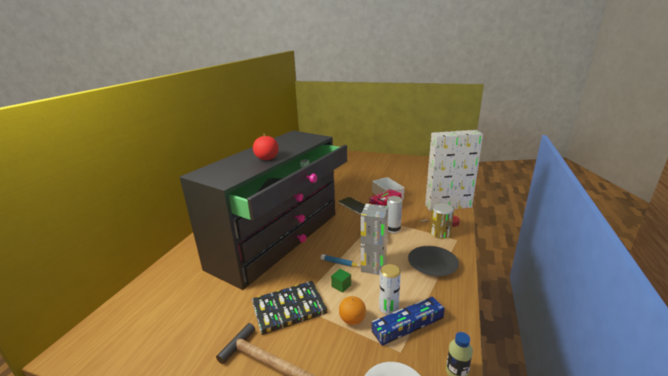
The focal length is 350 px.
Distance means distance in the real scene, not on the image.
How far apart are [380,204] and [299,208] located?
35.3cm

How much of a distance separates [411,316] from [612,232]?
2.078ft

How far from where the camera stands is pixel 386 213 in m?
1.021

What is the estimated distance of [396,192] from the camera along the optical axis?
145.3 cm

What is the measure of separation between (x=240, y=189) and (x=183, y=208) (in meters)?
0.340

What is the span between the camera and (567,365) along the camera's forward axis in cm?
115.4

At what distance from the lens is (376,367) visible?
785mm

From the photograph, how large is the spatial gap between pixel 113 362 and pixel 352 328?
58.3cm

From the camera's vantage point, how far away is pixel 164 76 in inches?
45.19

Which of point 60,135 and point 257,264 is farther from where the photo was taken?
point 257,264

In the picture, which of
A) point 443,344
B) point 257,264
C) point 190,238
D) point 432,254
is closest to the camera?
point 443,344

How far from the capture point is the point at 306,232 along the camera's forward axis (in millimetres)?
1264

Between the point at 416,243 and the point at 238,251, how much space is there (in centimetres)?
61.1

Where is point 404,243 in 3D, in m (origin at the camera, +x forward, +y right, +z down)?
(1.240, 0.253, 0.197)

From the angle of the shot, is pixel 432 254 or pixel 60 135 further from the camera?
pixel 432 254

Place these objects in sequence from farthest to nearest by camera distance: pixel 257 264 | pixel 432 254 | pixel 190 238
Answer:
pixel 190 238 → pixel 432 254 → pixel 257 264

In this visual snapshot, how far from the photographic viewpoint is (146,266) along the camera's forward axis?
116.0 centimetres

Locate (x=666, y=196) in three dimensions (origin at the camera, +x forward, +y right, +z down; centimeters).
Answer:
(193.6, 184.8, 4.9)

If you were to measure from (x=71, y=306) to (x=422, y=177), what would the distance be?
4.786 ft

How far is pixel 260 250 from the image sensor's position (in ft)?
3.488

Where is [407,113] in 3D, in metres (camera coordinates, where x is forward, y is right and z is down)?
(1.949, 0.414, -0.414)

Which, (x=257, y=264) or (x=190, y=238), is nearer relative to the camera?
(x=257, y=264)

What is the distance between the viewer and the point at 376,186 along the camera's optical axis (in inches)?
62.05
